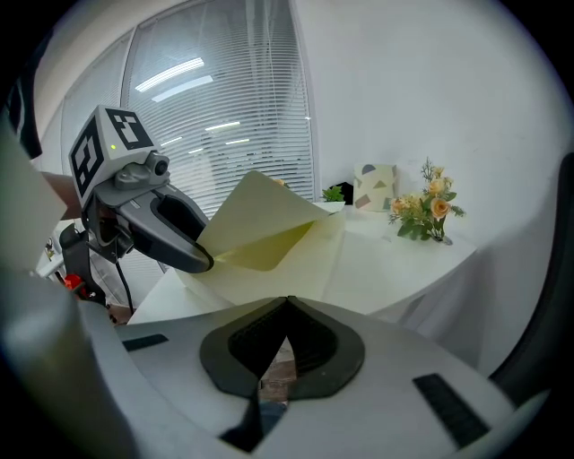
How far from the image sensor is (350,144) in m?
0.600

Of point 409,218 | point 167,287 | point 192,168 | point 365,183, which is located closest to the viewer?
point 167,287

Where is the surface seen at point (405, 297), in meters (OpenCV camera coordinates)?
(0.168, 0.098, 0.144)

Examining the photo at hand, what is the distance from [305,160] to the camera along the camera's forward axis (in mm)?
657

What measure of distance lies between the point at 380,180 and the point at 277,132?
51.9cm

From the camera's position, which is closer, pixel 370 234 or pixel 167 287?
pixel 167 287

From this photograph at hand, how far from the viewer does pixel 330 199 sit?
47.9cm

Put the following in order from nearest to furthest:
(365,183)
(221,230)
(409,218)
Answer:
1. (221,230)
2. (409,218)
3. (365,183)

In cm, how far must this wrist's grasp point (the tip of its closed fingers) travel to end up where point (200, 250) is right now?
8.4

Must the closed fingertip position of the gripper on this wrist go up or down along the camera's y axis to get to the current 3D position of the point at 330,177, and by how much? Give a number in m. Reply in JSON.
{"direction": "up", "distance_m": 0.311}

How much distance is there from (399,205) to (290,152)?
54.8 cm

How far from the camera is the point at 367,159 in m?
0.625

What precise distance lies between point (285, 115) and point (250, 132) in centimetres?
19.5

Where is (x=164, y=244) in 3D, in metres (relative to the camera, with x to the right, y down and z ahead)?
(-0.104, 0.013, 0.091)

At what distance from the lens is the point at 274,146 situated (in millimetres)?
609

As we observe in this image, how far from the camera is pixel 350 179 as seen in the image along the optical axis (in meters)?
0.667

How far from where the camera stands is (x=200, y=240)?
11.9 cm

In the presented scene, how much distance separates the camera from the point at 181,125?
47.1cm

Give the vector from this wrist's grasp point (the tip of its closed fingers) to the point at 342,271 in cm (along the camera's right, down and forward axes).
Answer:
(10.1, 2.1, 11.4)

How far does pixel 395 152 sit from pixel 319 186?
0.385 meters

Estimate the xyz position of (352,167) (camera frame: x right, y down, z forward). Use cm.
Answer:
(34.0, -32.5, 64.4)

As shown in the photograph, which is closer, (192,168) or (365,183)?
(365,183)

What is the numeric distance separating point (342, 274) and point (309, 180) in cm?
58.7

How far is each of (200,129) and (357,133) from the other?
0.794m

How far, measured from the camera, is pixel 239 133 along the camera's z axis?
1.822ft

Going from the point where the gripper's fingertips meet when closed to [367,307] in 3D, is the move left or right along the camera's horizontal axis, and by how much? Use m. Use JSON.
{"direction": "right", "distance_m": 0.111}

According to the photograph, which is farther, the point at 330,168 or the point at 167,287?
the point at 330,168
